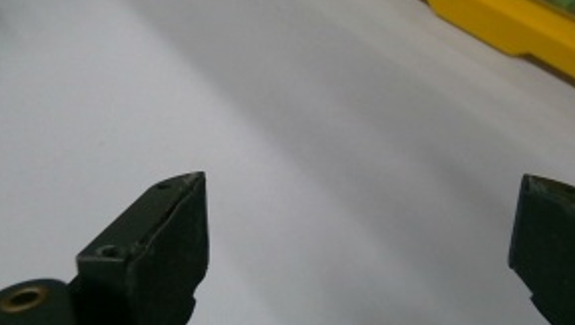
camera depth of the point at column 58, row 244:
21 centimeters.
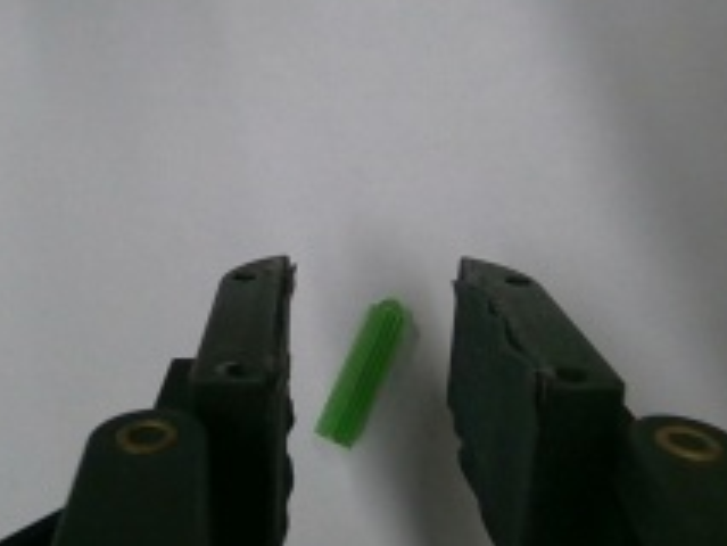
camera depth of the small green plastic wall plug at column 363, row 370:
12 centimeters.
